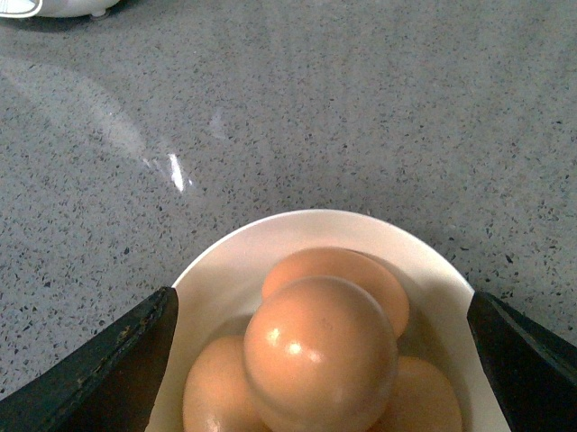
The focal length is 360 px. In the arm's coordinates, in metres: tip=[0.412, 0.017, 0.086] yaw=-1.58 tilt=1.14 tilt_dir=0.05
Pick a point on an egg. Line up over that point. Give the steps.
Egg: pixel (320, 355)
Spot straight below the gripper: (317, 300)
Gap right in the image ≈ 0.000 m
Gap up in the image ≈ -0.017 m
Image right, in the arm's axes = (cos(yaw), sin(yaw)) = (cos(-1.58), sin(-1.58)) = (-0.009, -1.000)
Image up, in the arm's axes = (-sin(yaw), cos(yaw)) = (1.000, -0.009)
Move = gap right * image right + gap up * image up = 0.000 * (-0.009, -1.000) + (-0.017) * (1.000, -0.009) = (-0.017, 0.000) m
New position = tip + move = (0.412, 0.017) + (-0.017, 0.000) = (0.395, 0.017) m
Distance to move = sqrt((-0.017)^2 + 0.000^2) = 0.017 m
Lined up before the move (within 0.02 m)? 0.017 < 0.02, so yes
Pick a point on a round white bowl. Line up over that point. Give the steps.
Round white bowl: pixel (217, 271)
Spot straight below the gripper: (317, 300)
Gap right in the image ≈ -0.039 m
Gap up in the image ≈ 0.024 m
Image right, in the arm's axes = (cos(yaw), sin(yaw)) = (cos(-1.58), sin(-1.58)) = (-0.009, -1.000)
Image up, in the arm's axes = (-sin(yaw), cos(yaw)) = (1.000, -0.009)
Move = gap right * image right + gap up * image up = -0.039 * (-0.009, -1.000) + 0.024 * (1.000, -0.009) = (0.024, 0.039) m
New position = tip + move = (0.412, 0.017) + (0.024, 0.039) = (0.436, 0.056) m
Distance to move = sqrt(0.024^2 + 0.039^2) = 0.046 m
Lined up before the move (within 0.02 m)? 0.046 >= 0.02, so no
